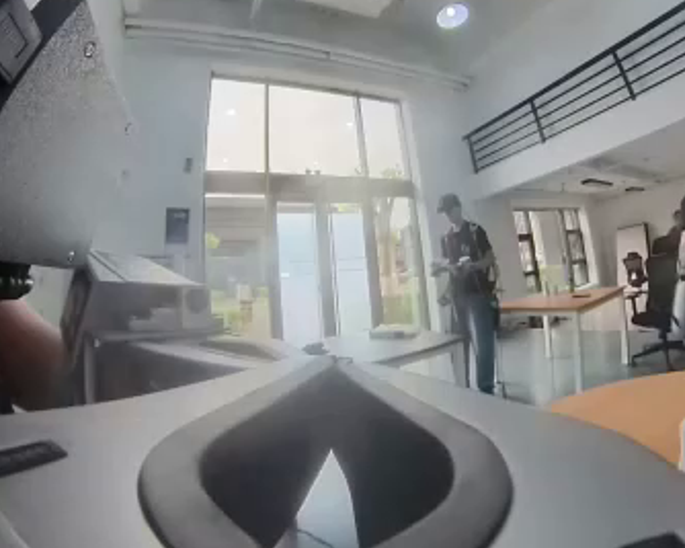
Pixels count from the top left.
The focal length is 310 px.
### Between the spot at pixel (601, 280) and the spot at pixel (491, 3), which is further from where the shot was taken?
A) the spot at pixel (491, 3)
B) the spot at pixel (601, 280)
B

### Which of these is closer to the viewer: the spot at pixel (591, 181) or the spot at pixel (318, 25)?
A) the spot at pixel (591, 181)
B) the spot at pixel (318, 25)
B

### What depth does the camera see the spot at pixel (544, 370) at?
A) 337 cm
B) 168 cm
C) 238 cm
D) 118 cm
A

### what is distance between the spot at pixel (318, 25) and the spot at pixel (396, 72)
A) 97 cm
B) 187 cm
B

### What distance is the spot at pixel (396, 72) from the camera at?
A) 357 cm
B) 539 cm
B

